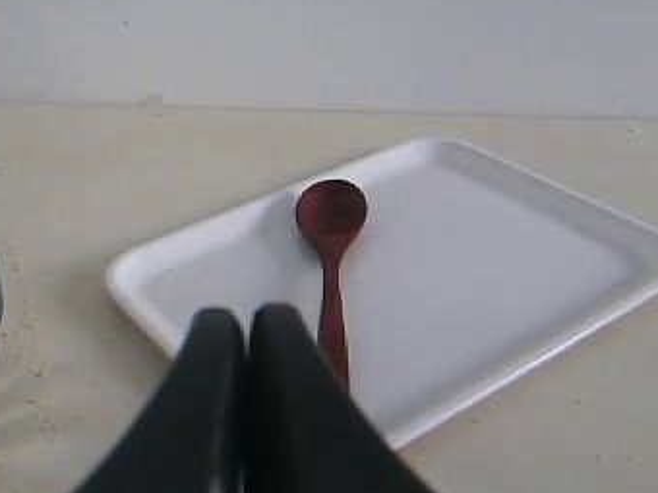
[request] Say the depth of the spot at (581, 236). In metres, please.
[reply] 0.546
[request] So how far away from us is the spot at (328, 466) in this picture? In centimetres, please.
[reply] 8.4
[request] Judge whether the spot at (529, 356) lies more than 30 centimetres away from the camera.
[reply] Yes.
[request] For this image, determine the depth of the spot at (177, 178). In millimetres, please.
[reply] 617
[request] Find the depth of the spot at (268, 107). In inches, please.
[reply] 27.7
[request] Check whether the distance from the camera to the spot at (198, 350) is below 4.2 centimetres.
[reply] No.
